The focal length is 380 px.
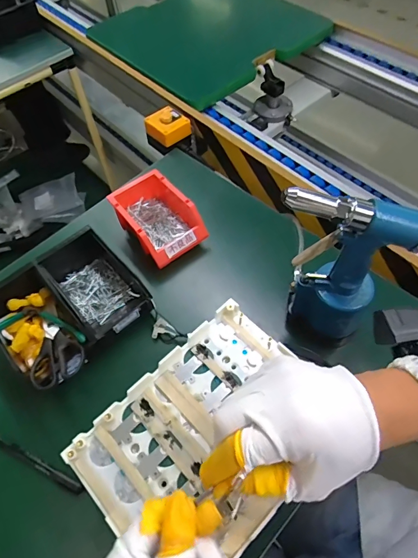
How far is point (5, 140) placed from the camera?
225.5cm

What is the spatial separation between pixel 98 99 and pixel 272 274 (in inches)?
60.53

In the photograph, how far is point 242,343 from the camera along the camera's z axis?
1.415ft

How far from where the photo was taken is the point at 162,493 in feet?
1.167

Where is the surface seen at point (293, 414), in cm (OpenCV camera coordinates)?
(5.2, 8.2, 23.3)

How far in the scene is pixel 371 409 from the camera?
26.2 cm

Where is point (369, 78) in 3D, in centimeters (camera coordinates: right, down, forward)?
(44.8, -55.9, 106.5)

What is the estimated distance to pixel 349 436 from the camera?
9.67 inches

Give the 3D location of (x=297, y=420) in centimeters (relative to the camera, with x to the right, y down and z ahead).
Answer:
(5.4, 8.6, 23.2)

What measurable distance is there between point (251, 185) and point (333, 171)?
0.686m

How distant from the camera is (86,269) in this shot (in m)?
0.683

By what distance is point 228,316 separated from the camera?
17.62 inches

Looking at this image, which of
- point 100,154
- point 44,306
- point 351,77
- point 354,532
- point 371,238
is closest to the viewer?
point 371,238

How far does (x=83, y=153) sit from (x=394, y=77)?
1.510 m

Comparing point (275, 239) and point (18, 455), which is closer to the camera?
point (18, 455)

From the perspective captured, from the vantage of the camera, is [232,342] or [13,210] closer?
[232,342]

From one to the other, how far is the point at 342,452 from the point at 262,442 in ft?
0.172

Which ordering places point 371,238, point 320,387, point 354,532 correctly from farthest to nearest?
point 354,532
point 371,238
point 320,387

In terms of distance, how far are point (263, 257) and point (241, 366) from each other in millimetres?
493

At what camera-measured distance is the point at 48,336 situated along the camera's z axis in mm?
579

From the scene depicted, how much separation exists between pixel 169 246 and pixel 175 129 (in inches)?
13.47

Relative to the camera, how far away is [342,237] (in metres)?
0.416

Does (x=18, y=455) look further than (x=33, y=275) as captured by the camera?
No
